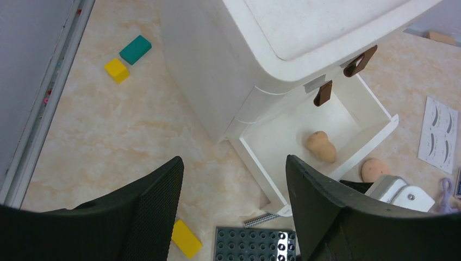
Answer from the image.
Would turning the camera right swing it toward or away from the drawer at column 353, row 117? toward
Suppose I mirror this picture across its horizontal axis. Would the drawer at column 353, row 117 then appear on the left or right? right
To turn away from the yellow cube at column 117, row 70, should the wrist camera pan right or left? right
